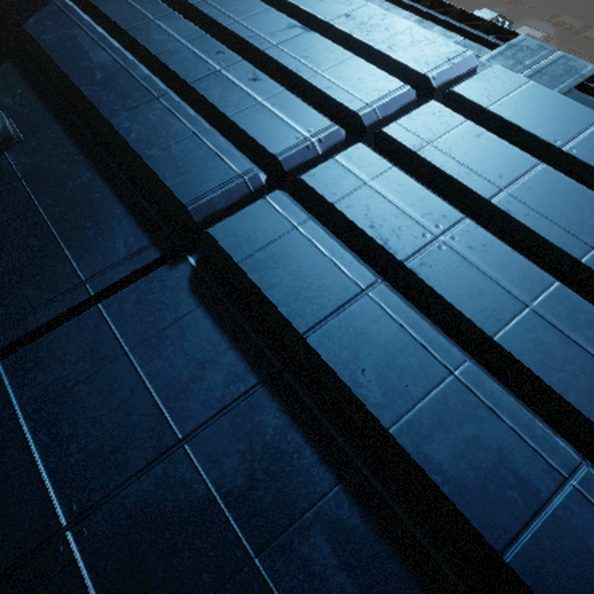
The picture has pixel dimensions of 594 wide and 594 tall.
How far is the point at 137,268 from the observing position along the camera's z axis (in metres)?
3.97

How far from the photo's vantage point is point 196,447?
3.25m

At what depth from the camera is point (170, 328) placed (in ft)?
12.1

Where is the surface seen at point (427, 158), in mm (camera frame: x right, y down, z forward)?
(1105, -1198, 4290)

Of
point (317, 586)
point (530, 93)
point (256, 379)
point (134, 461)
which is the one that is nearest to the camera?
point (317, 586)

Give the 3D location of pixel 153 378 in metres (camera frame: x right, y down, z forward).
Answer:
(-0.96, 0.51, 3.49)

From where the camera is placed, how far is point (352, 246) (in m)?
3.97

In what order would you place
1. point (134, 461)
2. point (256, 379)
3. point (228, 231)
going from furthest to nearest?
point (228, 231)
point (256, 379)
point (134, 461)

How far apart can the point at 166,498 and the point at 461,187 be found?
3069mm

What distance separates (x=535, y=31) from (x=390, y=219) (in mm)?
34821

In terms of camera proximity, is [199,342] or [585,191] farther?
[585,191]

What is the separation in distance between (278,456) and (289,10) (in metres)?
5.21

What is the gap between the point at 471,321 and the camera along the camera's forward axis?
3.45 meters

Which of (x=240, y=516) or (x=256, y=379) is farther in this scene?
(x=256, y=379)

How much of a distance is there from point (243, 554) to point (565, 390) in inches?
79.9

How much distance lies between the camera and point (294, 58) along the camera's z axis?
17.0 ft

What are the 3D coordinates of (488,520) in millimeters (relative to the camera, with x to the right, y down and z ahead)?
(946, 1081, 2843)

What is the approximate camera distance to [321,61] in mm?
5134

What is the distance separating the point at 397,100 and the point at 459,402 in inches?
117

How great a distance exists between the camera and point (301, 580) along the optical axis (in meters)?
2.90

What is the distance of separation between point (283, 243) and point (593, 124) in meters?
3.01

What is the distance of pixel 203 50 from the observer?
5.32 m
